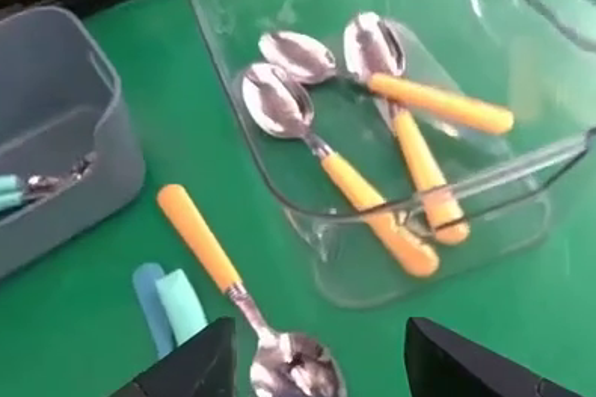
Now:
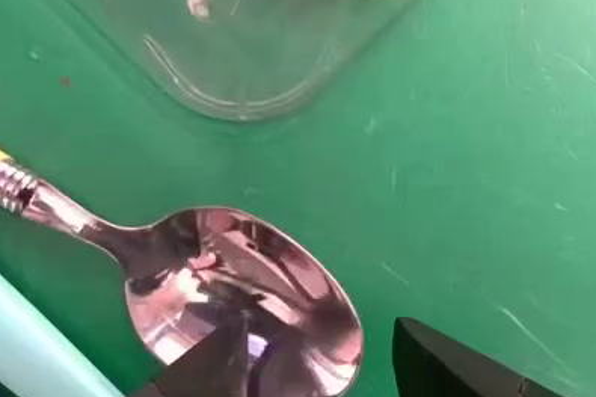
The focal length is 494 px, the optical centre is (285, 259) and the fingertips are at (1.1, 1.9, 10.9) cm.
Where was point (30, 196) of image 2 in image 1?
[242, 300]
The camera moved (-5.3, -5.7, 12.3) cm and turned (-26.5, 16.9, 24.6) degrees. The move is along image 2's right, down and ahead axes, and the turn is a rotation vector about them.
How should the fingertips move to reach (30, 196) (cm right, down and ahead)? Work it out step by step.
Same point in image 1: (242, 300)
Lens distortion: small
Corrected for the turn = (242, 300) rotated by (26.5, -16.9, -24.6) degrees = (52, 114)
Disparity in y = 114 - 196 = -82 px
Pixels from centre = 114 - 259 = -145 px
Depth = (focal length * move down - pixels from centre * move ahead) / disparity = (494 * (-5.7) - (-145) * 12.3) / (-82) = (-2815.8 - (-1783.5)) / (-82) = -1032.3 / (-82) = 12.6 cm
Right of the camera = (x - centre x) * depth / focal length = (30 - 285) * 12.6 / 494 = -6.5 cm
Down from the camera = (y - centre y) * depth / focal length = (196 - 259) * 12.6 / 494 = -1.6 cm
Offset = (right, down, depth) - fingertips = (-6.5, -1.6, 12.6) - (1.1, 1.9, 10.9) = (-7.6, -3.5, 1.7) cm
Would the fingertips close on that exact spot? no
